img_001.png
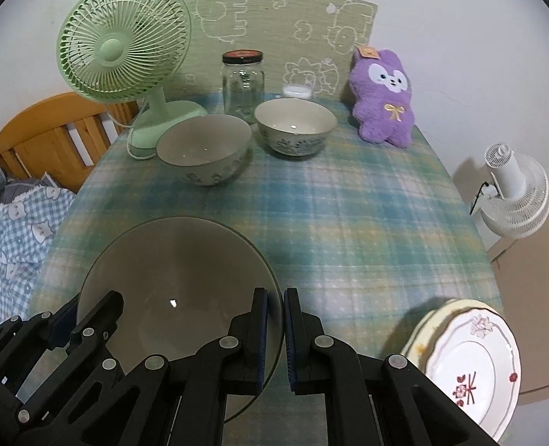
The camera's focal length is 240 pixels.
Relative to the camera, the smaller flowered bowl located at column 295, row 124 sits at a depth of 36.9 centimeters.
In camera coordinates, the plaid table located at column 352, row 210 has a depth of 30.8 centimeters.
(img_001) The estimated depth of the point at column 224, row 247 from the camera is 14.0 centimeters.
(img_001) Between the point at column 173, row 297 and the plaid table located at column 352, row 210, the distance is 24.5 centimeters.
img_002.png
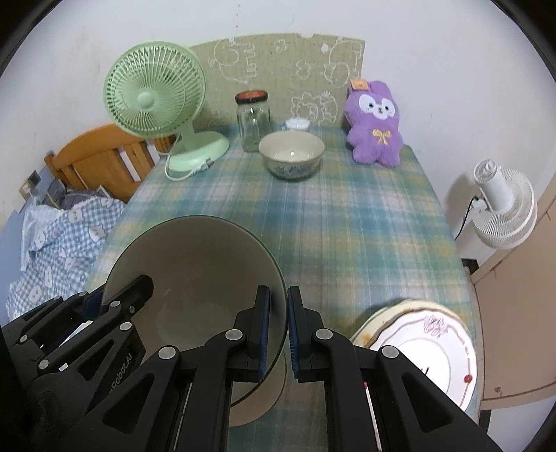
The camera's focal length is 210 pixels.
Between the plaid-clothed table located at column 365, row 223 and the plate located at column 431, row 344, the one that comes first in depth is the plate.
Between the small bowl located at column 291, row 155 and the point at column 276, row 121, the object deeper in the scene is the point at column 276, row 121.
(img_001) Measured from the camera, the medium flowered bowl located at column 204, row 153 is 32.5 centimeters away.
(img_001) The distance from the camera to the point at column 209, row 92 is 49.1 centimeters.
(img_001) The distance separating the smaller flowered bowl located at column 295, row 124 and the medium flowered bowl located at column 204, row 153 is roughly 15.6 centimeters.
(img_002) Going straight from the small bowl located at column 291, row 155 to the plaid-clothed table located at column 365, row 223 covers 19.9 centimeters.
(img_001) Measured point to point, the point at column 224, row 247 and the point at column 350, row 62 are 50.5 centimeters apart.
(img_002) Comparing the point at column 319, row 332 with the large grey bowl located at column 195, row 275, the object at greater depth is the large grey bowl located at column 195, row 275.
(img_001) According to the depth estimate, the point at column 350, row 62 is 42.0 centimeters from the camera.
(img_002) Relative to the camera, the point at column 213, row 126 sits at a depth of 56.0 centimeters.
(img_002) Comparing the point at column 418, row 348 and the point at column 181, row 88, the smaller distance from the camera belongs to the point at column 418, row 348.
